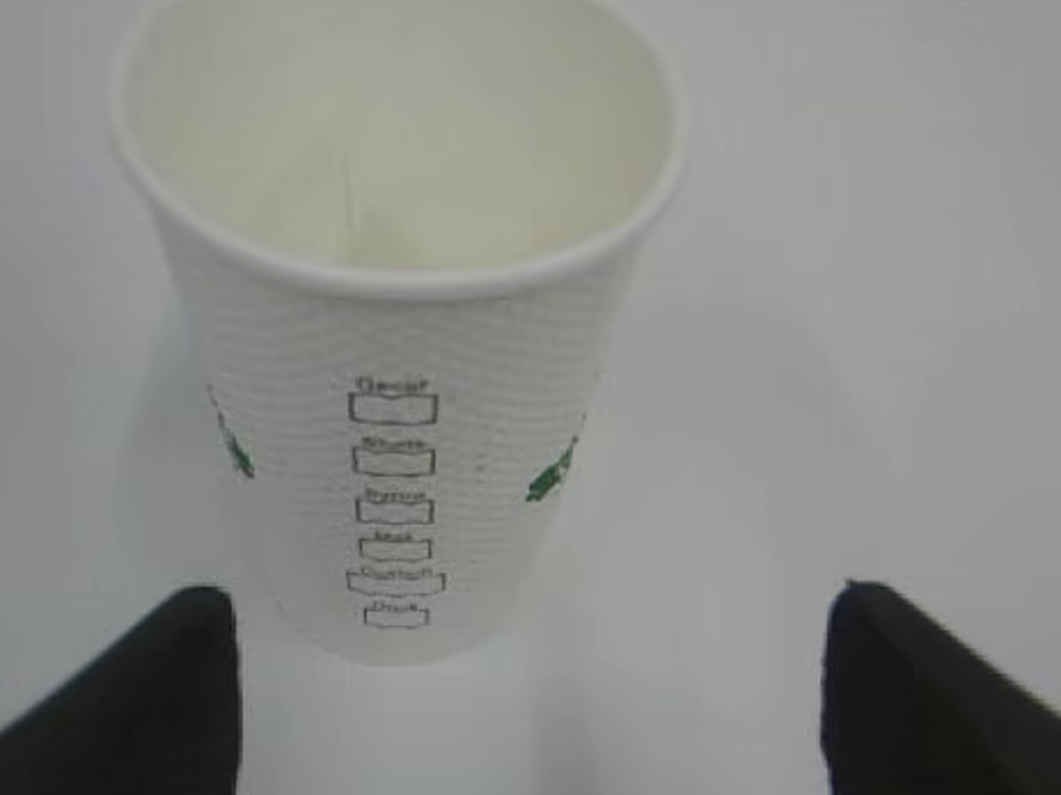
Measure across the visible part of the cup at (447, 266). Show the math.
Real size ≈ 7.2 cm
Endpoints: (200, 355), (675, 186)
Size in the image = √((675 - 200)² + (355 - 186)²) = 504 px
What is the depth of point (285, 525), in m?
0.19
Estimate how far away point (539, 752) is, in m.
0.22
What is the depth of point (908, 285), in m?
0.33
